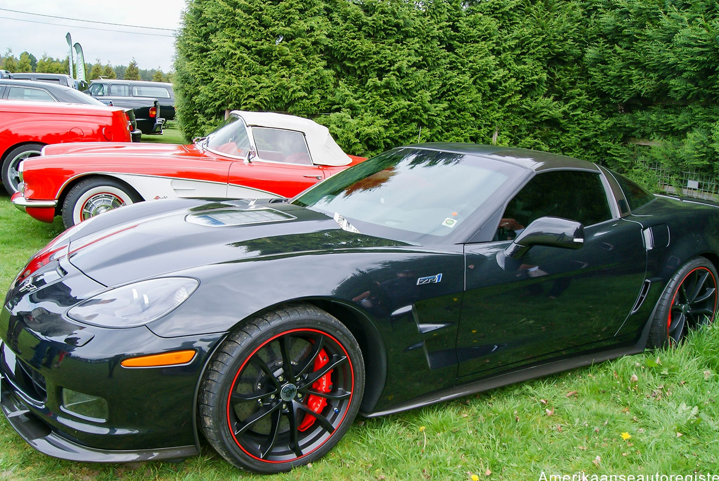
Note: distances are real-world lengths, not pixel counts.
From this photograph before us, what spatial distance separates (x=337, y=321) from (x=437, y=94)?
288 inches

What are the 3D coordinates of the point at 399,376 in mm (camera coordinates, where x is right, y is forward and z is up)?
(177, 2436, -593)

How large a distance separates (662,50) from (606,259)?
6.15 metres

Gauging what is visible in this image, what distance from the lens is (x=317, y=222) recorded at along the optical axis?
277 cm

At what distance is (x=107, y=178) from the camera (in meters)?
5.29

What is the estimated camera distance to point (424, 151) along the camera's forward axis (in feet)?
11.2

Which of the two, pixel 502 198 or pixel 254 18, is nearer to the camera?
pixel 502 198

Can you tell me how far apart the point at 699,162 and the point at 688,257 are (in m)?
4.88

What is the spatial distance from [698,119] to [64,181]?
308 inches

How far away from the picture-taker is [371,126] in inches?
331

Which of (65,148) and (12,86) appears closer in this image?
(65,148)

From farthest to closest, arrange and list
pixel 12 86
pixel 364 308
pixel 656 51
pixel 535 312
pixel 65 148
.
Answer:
pixel 12 86, pixel 656 51, pixel 65 148, pixel 535 312, pixel 364 308

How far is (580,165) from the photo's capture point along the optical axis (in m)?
3.23

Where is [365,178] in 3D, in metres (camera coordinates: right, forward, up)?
(0.04, 3.31, 0.37)

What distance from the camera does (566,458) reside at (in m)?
2.49

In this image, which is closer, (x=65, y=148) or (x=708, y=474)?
(x=708, y=474)

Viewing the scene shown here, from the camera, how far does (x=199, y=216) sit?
2871 mm

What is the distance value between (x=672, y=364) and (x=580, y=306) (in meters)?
0.81

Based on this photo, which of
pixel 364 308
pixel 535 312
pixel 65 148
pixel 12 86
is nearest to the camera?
pixel 364 308

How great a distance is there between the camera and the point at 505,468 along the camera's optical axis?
2389 mm

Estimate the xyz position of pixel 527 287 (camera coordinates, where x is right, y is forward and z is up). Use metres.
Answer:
(0.81, 2.69, -0.23)

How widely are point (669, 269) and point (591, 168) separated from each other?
2.48 ft

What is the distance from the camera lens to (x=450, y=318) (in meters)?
2.50
